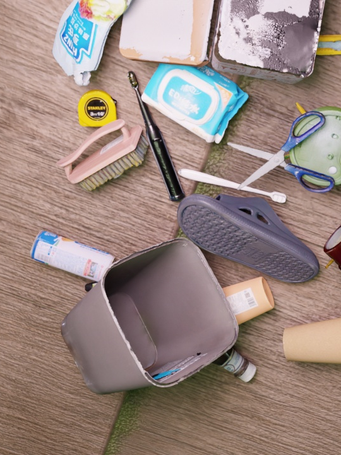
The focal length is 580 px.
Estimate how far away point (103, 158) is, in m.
0.874
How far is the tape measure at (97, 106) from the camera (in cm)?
88.9
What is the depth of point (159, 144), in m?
0.891
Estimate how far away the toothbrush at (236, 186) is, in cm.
93.5
